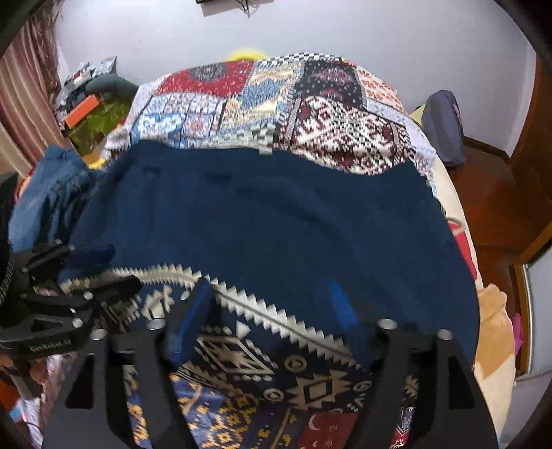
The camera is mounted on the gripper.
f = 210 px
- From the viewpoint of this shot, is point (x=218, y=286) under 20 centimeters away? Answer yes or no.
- Yes.
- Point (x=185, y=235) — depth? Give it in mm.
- 155 millimeters.
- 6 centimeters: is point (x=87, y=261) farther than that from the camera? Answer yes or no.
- Yes.
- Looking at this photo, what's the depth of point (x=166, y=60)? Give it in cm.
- 98.9 centimeters.
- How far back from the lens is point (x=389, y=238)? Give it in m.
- 0.149 meters.
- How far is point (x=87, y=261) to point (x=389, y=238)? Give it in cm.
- 27.2 centimeters.
